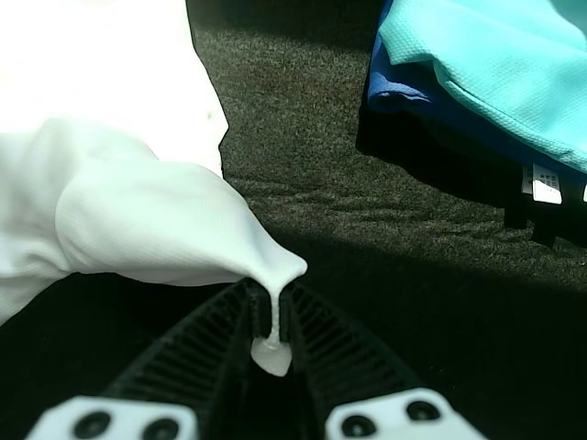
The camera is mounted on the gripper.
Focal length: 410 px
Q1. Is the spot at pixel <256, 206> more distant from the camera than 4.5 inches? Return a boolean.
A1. True

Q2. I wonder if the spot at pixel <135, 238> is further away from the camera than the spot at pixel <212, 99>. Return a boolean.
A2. False

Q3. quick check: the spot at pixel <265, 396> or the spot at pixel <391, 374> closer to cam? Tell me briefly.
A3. The spot at pixel <391, 374> is nearer the lens.

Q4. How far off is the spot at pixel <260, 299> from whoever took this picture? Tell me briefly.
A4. The depth is 4.8 inches.

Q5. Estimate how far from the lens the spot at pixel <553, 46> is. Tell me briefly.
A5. The spot at pixel <553, 46> sits about 6.8 inches away.

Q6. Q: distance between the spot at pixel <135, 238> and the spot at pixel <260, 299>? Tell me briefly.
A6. Close to 2.1 inches.

